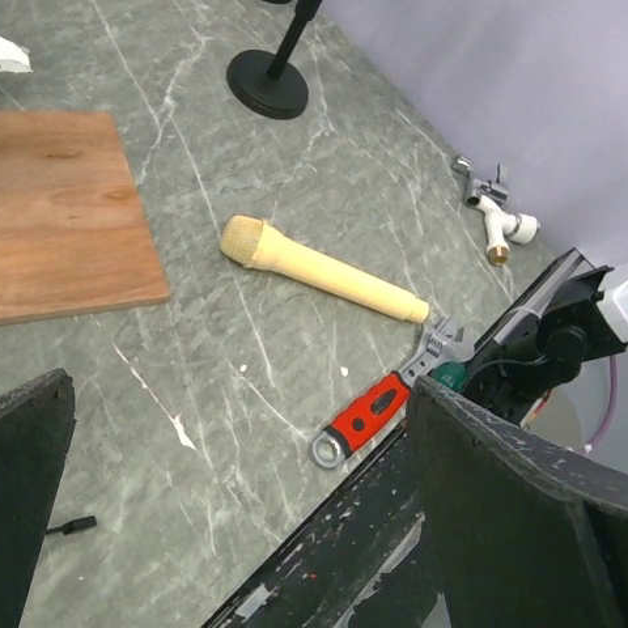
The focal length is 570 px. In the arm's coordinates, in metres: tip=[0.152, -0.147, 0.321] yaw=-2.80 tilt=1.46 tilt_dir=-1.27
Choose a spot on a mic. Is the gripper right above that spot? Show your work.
Mic: pixel (258, 247)
Where the gripper would land: (88, 561)
Gap right in the image ~ 0.105 m
Gap up in the image ~ 0.277 m
Image right, in the arm's axes = (cos(yaw), sin(yaw)) = (cos(-2.80), sin(-2.80)) = (-0.942, -0.335)
Image up, in the arm's axes = (-sin(yaw), cos(yaw)) = (0.335, -0.942)
Move = gap right * image right + gap up * image up = 0.105 * (-0.942, -0.335) + 0.277 * (0.335, -0.942) = (-0.006, -0.296) m
Goal = tip + move = (0.152, -0.147) + (-0.006, -0.296) = (0.146, -0.443) m
Length of the move = sqrt((-0.006)**2 + (-0.296)**2) = 0.296 m
Lined up (within 0.02 m)? 0.296 >= 0.02, so no
